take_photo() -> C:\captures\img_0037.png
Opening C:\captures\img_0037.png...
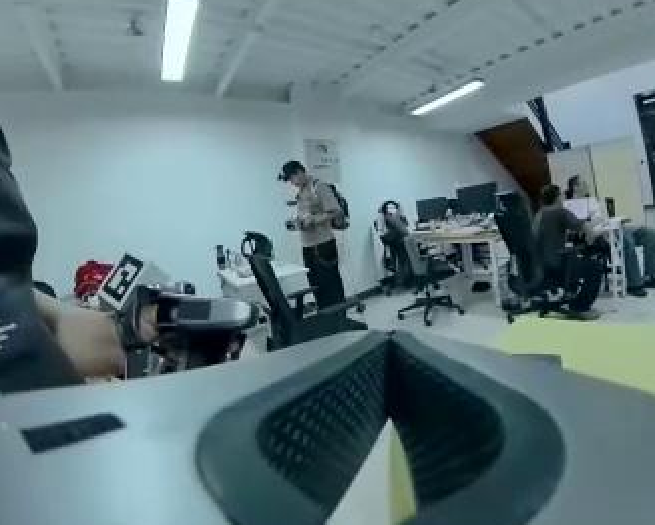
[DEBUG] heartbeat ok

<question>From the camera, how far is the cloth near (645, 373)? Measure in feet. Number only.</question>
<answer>1.4</answer>
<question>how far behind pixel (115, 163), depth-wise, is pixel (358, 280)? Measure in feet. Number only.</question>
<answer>4.2</answer>
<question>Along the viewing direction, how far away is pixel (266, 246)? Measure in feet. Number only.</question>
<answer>5.9</answer>
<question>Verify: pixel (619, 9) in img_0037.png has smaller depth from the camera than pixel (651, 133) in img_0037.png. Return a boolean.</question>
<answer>true</answer>
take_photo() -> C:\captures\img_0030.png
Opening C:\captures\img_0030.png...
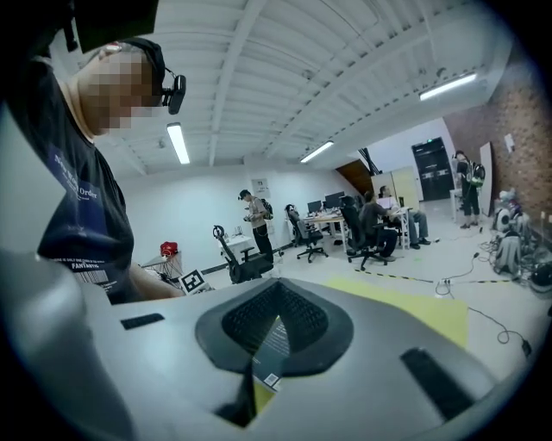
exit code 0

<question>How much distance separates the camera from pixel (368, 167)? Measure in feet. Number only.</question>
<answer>16.4</answer>
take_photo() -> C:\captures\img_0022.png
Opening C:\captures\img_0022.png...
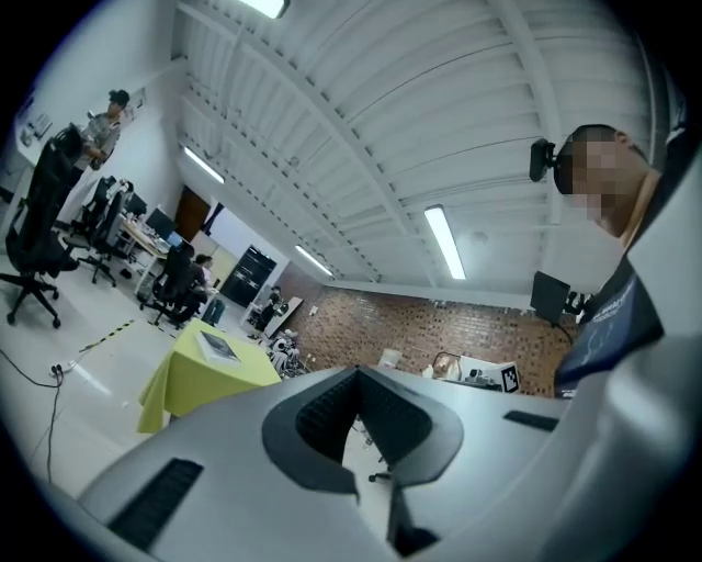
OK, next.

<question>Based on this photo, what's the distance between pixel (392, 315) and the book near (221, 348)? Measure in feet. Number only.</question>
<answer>9.5</answer>
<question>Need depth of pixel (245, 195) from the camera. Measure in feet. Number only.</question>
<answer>10.7</answer>
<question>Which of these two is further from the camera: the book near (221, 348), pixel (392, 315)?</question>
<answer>pixel (392, 315)</answer>
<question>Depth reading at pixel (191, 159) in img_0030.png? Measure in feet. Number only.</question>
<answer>9.4</answer>
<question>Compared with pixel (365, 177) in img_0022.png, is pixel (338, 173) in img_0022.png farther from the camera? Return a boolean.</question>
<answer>true</answer>
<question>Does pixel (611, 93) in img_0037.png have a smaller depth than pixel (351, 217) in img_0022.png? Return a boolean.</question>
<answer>false</answer>
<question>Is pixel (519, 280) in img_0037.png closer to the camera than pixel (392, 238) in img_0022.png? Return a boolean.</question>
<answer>true</answer>
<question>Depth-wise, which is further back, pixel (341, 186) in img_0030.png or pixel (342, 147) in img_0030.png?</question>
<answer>pixel (341, 186) in img_0030.png</answer>
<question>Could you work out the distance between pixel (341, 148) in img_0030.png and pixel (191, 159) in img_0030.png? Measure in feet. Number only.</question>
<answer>14.2</answer>
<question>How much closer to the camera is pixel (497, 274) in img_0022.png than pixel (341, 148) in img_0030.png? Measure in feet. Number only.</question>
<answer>4.9</answer>
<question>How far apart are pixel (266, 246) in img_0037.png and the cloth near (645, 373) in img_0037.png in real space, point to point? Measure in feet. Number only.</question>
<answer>5.7</answer>
